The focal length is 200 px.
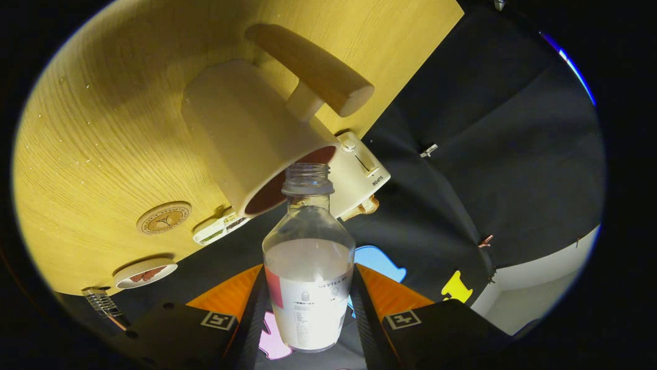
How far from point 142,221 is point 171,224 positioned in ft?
0.20

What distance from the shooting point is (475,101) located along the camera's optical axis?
0.72m

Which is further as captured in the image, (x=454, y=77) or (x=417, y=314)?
(x=454, y=77)

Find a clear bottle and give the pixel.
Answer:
(308, 272)

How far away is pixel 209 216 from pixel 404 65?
56.9 cm

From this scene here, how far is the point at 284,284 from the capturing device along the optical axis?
103 mm

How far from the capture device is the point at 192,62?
0.10 meters

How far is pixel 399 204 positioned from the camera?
911 mm

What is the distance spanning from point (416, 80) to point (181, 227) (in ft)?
3.82

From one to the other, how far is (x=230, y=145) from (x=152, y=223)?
0.22 meters

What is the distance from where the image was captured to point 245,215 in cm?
10.8

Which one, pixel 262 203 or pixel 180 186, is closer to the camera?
pixel 262 203

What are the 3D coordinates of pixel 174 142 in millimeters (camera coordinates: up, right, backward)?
(46, -147, -152)

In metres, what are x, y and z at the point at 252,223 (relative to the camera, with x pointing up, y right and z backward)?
(-0.157, -0.267, -0.681)

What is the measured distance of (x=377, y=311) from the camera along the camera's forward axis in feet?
0.27

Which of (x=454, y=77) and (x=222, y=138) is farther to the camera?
(x=454, y=77)

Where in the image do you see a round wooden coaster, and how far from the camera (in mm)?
[163, 218], 206 mm

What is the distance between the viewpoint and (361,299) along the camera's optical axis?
0.09m

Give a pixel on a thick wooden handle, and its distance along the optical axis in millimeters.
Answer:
(314,70), 78 millimeters

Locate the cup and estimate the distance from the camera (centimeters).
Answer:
(245, 129), 9.3 centimeters

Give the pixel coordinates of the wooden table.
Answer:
(115, 104)

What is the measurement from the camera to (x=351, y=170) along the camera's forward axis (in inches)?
17.30
